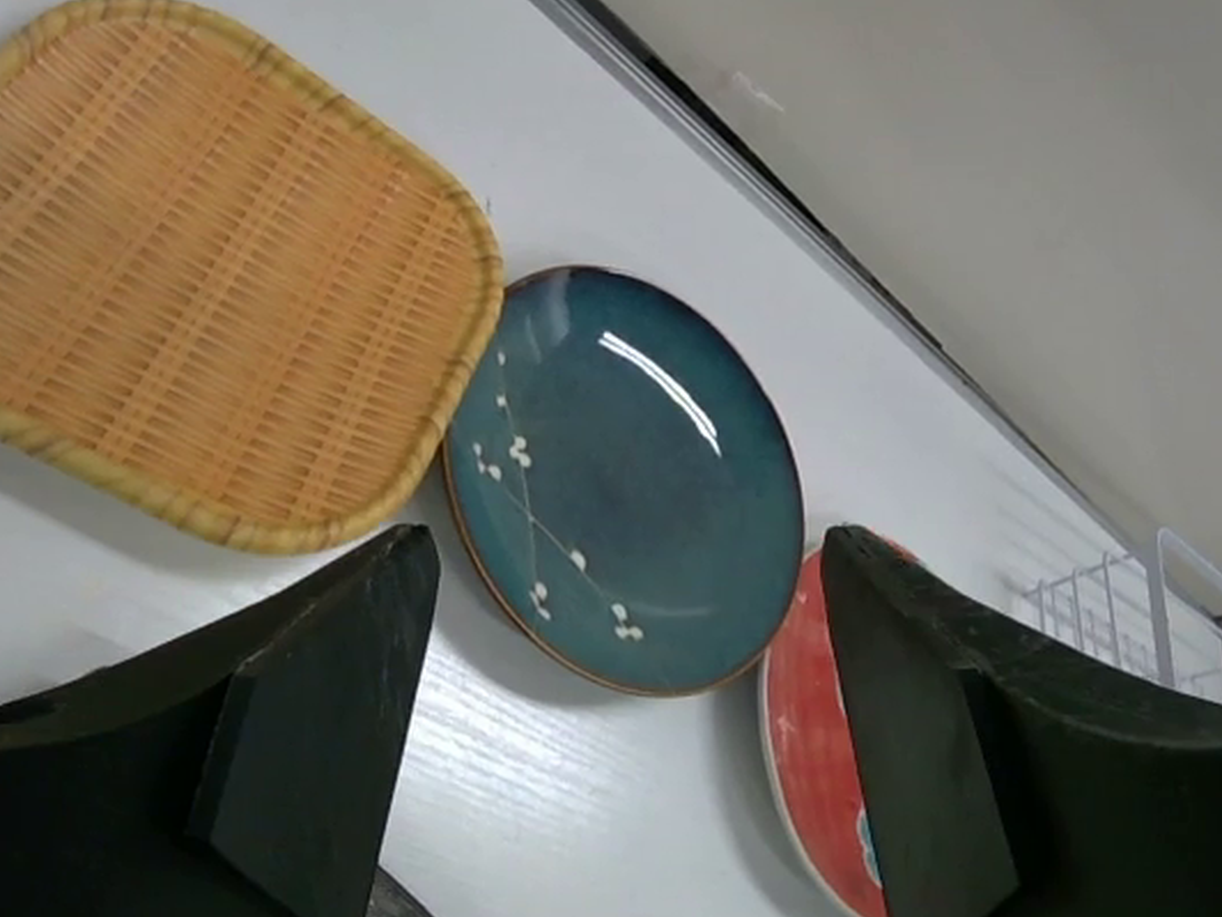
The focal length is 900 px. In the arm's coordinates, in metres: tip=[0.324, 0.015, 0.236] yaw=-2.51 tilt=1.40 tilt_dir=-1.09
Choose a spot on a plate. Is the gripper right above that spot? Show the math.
Plate: at (621, 474)
Spot straight below the gripper: (221, 715)
Error right in the picture ≈ 0.161 m
Error up in the picture ≈ 0.132 m
Picture right, in the arm's axes = (cos(yaw), sin(yaw)) = (cos(-2.51), sin(-2.51)) = (-0.807, -0.590)
Picture up, in the arm's axes = (-sin(yaw), cos(yaw)) = (0.590, -0.807)
Move = error right · picture right + error up · picture up = 0.161 · (-0.807, -0.590) + 0.132 · (0.590, -0.807) = (-0.052, -0.202) m
Target = tip + move = (0.324, 0.015) + (-0.052, -0.202) = (0.272, -0.187) m
Length of the move = √((-0.052)² + (-0.202)²) = 0.209 m
Lined up (within 0.02 m)? 0.209 ≥ 0.02, so no
